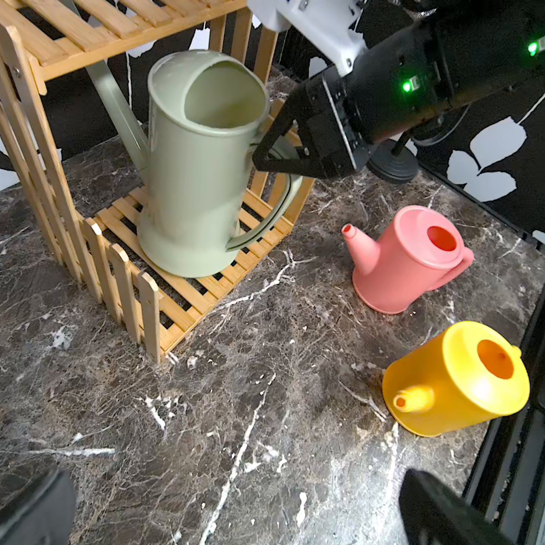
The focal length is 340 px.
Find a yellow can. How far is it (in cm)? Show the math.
Pixel: (456, 382)
Edge pixels: (440, 334), (467, 427)
Size in the image = √((467 - 440)² + (427 - 334)²) = 97 px
Real size ≈ 10.0 cm
Depth = focal length × real size / size in the image = 340 × 10.0 / 97 = 35.1 cm
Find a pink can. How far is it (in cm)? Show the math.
Pixel: (411, 262)
Edge pixels: (396, 214), (421, 294)
Size in the image = √((421 - 396)² + (294 - 214)²) = 84 px
Real size ≈ 10.9 cm
Depth = focal length × real size / size in the image = 340 × 10.9 / 84 = 44.1 cm
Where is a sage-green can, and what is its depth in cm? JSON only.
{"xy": [200, 173], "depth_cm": 32.9}
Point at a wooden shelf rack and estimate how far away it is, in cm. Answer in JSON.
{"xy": [53, 52], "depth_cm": 21.7}
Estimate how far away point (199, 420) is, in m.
0.39
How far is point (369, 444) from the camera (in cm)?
41.2
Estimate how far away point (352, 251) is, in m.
0.46
